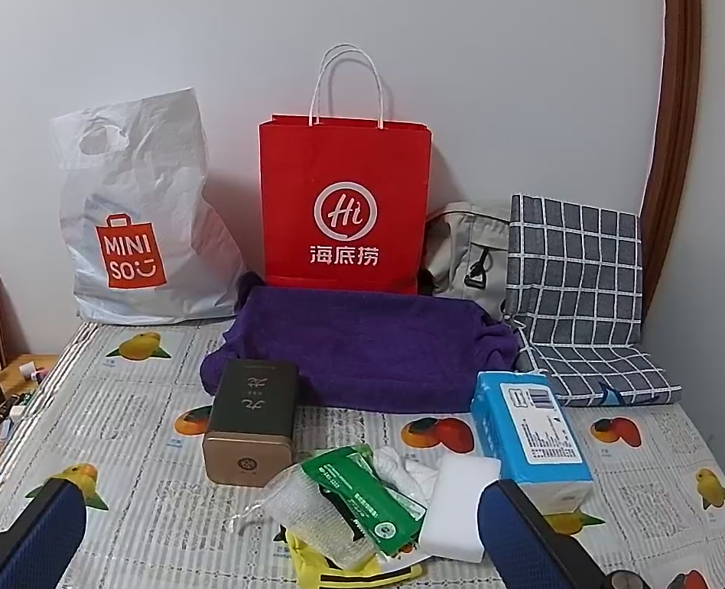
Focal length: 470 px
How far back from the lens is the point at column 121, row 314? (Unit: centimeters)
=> About 59.7 centimetres.
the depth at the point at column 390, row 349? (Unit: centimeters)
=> About 61.8 centimetres.
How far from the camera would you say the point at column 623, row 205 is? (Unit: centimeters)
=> About 79.8 centimetres.
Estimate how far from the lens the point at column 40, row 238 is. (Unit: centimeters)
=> About 70.2 centimetres.
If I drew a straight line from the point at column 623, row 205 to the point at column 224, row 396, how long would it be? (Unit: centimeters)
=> About 78.9 centimetres.
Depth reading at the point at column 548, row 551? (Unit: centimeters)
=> About 7.7 centimetres.
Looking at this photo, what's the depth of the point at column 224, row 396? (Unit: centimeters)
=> About 42.4 centimetres.
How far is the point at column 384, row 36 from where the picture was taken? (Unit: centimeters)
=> About 63.7 centimetres.
